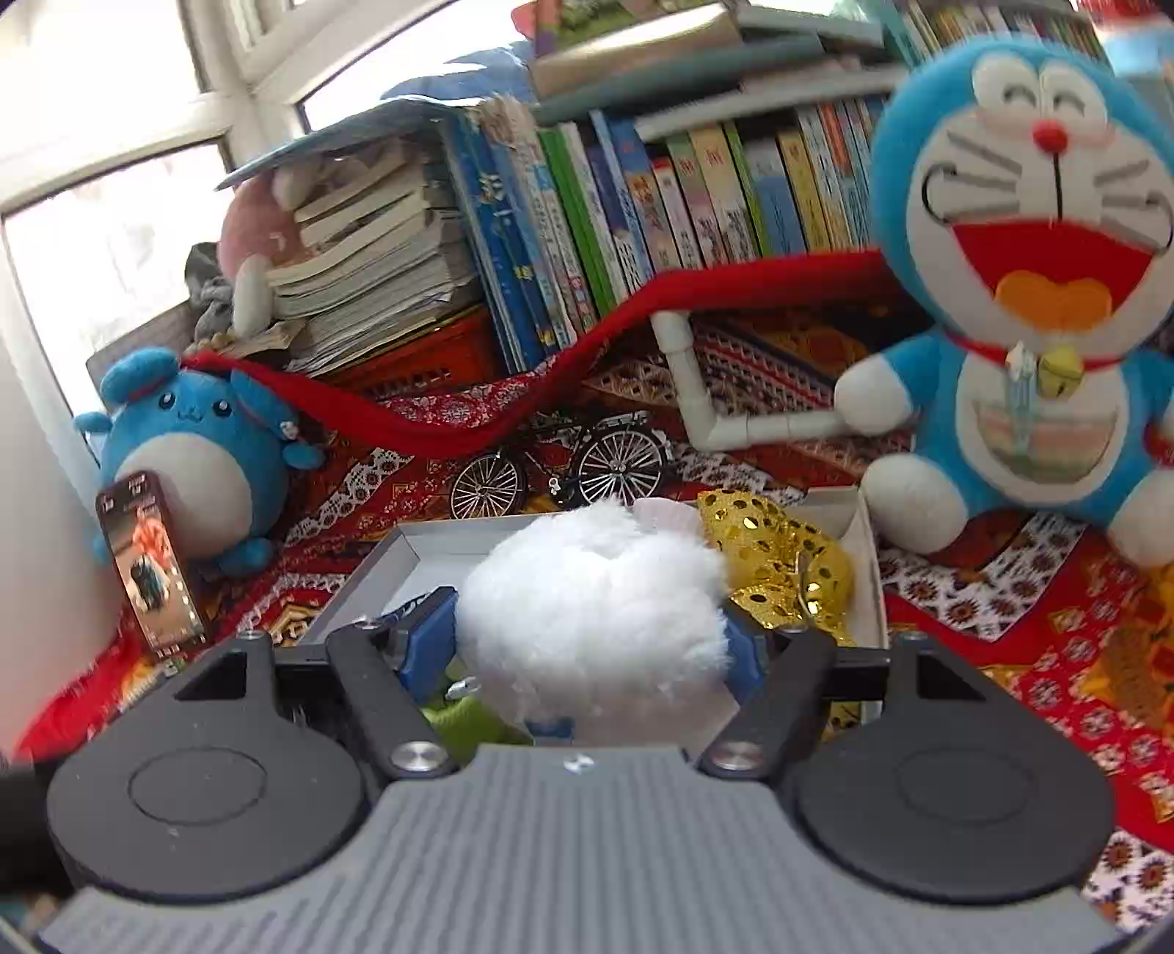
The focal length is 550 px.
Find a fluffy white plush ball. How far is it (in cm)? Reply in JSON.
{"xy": [595, 624], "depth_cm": 11.2}
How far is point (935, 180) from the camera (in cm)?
16.1
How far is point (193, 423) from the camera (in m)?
0.40
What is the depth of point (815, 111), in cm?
29.6
